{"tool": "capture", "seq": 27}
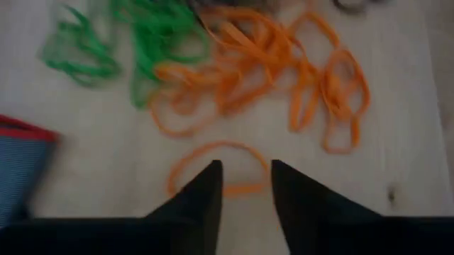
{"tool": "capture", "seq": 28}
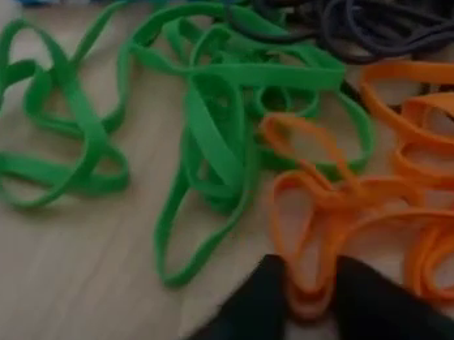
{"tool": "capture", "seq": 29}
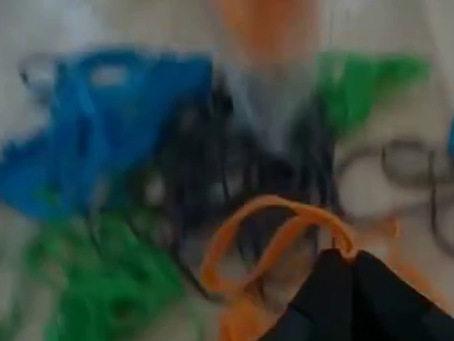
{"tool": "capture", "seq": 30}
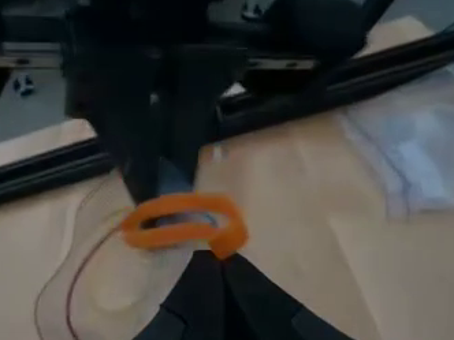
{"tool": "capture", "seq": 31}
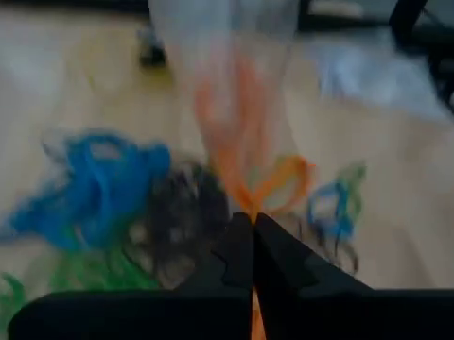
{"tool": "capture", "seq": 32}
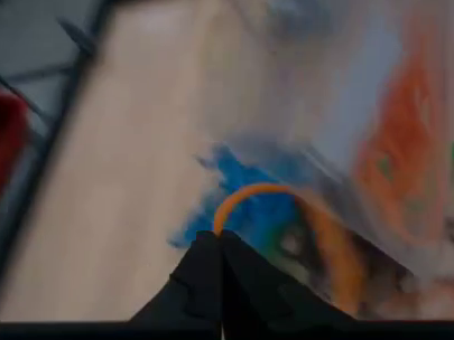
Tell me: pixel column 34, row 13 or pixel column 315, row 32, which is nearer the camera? pixel column 315, row 32
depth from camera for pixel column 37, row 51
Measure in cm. 213
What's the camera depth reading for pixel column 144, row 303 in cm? 32
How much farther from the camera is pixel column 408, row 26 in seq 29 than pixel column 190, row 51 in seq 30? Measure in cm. 10
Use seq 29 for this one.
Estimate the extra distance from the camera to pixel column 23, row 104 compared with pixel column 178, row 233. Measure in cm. 9
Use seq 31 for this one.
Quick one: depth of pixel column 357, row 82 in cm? 45
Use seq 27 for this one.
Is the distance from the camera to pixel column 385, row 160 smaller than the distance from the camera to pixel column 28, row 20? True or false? true
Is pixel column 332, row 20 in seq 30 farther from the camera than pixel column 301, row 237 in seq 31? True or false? false
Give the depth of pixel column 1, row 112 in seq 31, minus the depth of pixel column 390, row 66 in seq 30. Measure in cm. -27
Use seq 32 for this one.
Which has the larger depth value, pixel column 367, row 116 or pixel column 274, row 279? pixel column 367, row 116
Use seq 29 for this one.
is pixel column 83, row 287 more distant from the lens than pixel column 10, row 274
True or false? false
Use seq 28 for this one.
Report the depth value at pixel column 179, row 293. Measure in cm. 10
